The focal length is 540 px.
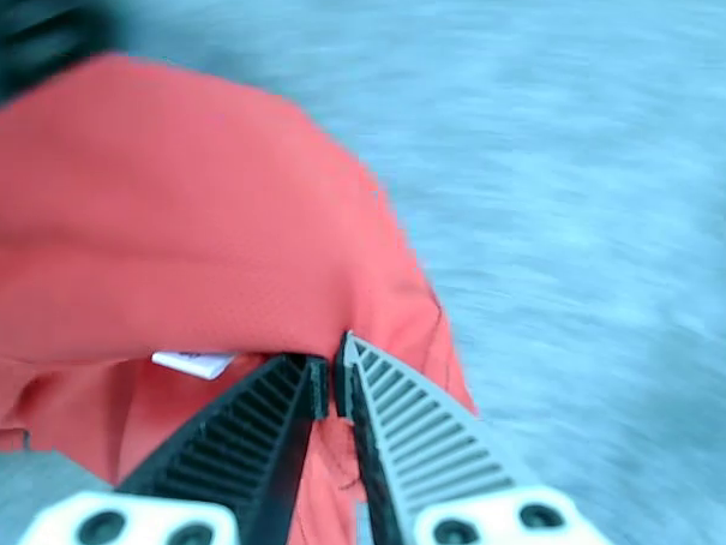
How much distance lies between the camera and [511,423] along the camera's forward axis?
231 millimetres

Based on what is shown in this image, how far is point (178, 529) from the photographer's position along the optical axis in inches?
2.74

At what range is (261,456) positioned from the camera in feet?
0.302

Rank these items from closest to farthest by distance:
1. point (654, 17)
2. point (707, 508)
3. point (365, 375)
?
point (365, 375) → point (654, 17) → point (707, 508)

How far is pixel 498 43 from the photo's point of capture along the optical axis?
0.696 ft

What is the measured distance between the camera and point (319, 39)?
0.212 meters

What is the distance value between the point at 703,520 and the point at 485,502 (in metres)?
0.222

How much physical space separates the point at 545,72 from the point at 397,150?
65mm

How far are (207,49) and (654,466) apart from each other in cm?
25.2

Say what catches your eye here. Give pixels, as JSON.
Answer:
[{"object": "red shirt", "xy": [156, 219]}]

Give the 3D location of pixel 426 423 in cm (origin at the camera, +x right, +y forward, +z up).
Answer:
(1.1, 9.6, -2.7)

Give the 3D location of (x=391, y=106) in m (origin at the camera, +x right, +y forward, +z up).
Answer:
(0.011, 0.215, 0.066)

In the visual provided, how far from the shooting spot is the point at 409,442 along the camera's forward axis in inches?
3.61

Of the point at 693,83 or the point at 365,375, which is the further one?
the point at 693,83

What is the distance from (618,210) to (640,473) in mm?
113

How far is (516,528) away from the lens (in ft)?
0.234

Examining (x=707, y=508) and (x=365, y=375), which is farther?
(x=707, y=508)

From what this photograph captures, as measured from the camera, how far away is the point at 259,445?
0.310 feet
